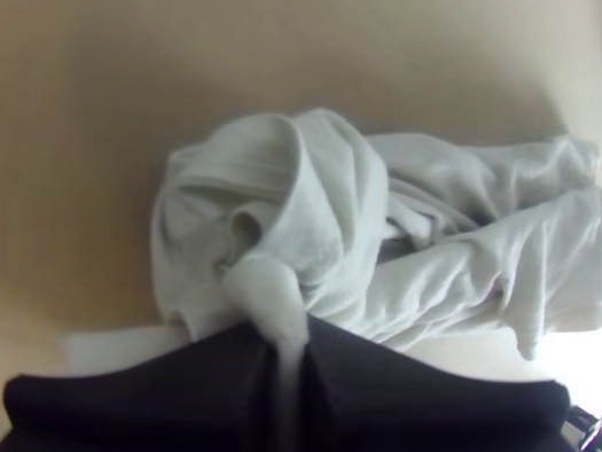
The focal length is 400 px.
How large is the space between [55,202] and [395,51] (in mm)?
211

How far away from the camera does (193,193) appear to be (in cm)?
14.1

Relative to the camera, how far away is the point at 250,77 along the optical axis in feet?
0.638

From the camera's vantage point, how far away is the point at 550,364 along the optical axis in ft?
1.283

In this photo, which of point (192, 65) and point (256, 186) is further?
point (192, 65)

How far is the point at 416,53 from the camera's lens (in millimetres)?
228

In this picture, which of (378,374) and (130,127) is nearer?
(378,374)

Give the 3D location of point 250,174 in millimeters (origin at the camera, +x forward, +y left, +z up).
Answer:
(140, 18, 18)

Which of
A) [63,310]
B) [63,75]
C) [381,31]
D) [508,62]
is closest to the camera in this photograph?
[63,75]

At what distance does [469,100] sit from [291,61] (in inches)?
5.28

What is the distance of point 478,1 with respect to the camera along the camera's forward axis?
0.238 meters

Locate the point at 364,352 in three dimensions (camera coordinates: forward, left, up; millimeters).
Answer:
(76, -13, -25)

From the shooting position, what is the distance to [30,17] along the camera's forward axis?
143 millimetres

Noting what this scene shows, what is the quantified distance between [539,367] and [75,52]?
50.9 cm

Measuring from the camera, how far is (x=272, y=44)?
0.638ft

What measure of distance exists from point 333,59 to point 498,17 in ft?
0.511

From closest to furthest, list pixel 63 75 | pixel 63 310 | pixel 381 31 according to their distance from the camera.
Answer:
pixel 63 75, pixel 63 310, pixel 381 31

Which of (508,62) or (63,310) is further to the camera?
(508,62)

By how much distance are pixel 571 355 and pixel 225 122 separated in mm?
510

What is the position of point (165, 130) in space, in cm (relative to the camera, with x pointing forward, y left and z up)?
(18.5, 6.7, 4.8)

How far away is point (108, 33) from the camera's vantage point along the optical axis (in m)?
0.162

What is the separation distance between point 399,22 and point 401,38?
0.035ft

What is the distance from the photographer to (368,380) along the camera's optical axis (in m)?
0.060
